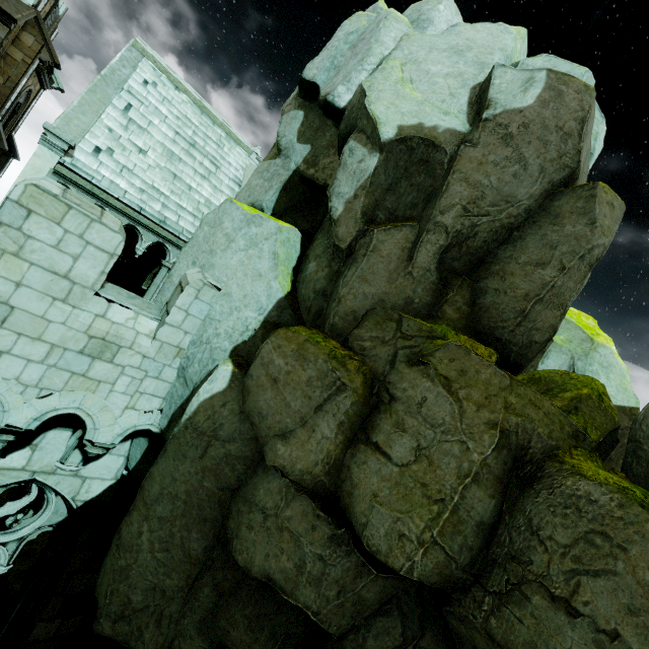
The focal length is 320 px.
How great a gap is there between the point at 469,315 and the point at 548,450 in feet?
8.06

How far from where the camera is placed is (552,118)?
5508 mm

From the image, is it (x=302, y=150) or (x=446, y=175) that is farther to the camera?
(x=302, y=150)

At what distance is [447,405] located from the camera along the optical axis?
3967 millimetres

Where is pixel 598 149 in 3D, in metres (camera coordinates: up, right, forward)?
(3.94, 6.18, 7.31)

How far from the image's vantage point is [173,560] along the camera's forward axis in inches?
209

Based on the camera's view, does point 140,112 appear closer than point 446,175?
No

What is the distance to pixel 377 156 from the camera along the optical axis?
19.6ft

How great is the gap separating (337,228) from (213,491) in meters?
5.00

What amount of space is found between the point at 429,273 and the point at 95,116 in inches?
471

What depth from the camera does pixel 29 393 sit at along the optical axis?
4855mm

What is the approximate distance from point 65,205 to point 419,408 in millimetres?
5573

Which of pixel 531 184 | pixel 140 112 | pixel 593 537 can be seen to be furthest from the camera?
pixel 140 112

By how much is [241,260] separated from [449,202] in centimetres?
385

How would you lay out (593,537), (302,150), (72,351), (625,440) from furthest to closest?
(625,440)
(302,150)
(72,351)
(593,537)

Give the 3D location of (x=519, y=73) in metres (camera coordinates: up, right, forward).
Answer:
(4.52, 3.52, 5.85)

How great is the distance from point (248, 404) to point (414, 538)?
2989 mm

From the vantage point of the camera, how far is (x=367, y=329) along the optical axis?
5.48m

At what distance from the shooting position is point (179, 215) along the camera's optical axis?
11.7 m

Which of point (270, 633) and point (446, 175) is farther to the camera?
point (446, 175)

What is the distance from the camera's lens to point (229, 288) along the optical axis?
20.0 ft

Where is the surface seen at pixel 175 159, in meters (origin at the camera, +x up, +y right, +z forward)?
(6.42, -5.78, 12.63)

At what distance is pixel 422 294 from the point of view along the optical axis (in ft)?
18.6
